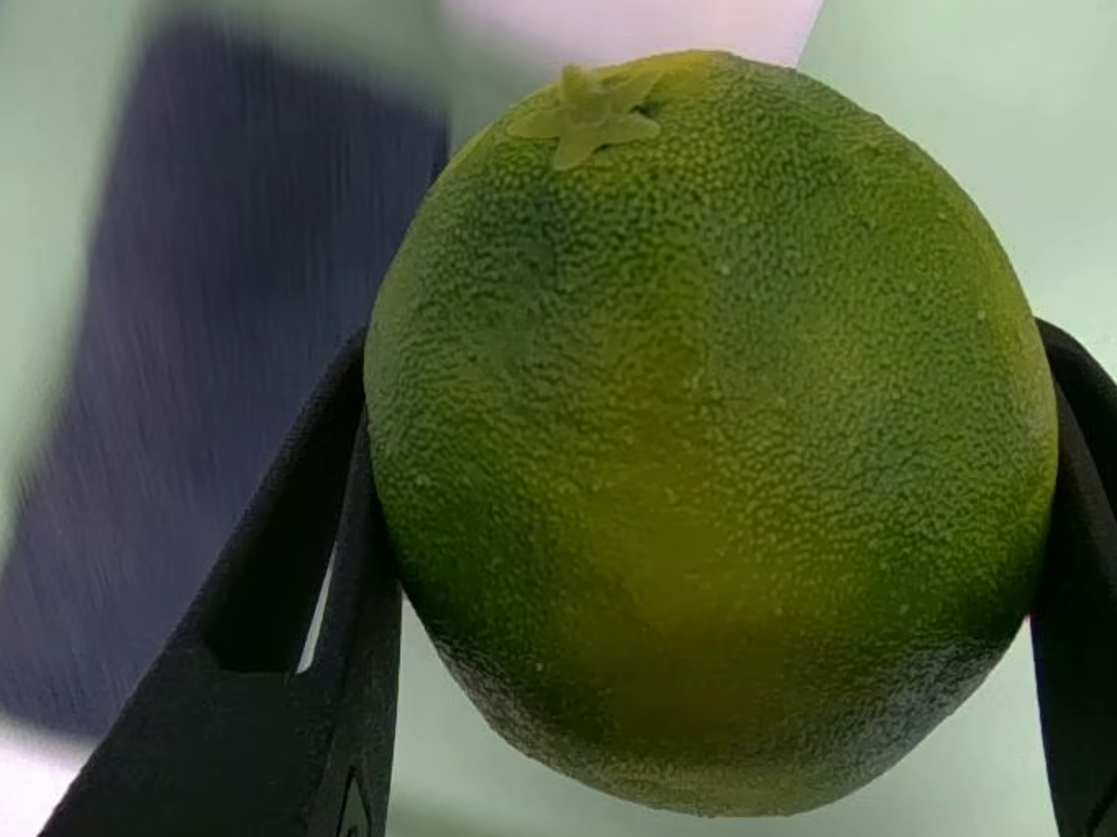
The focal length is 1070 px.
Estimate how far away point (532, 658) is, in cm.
8.9
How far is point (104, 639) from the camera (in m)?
0.172
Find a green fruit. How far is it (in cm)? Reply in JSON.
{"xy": [709, 391], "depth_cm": 8.2}
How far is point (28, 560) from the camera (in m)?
0.173
